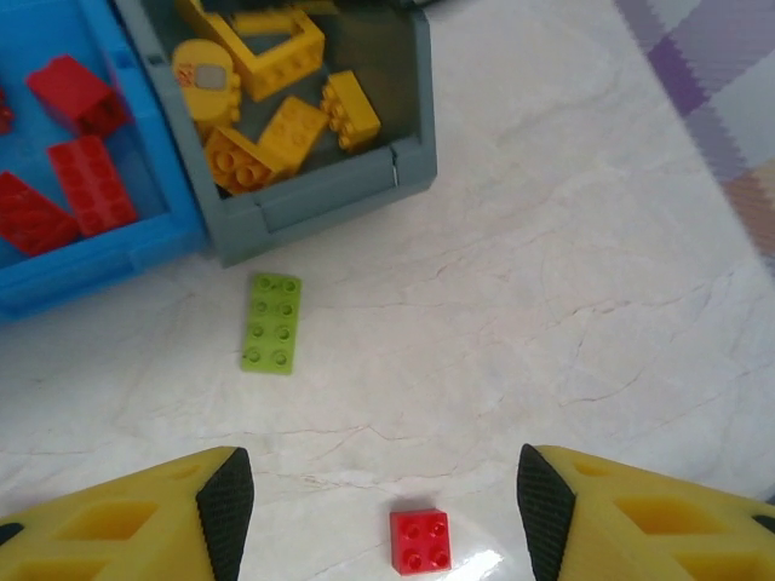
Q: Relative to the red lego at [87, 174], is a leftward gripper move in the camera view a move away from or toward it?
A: toward
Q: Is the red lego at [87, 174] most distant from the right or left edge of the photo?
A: right
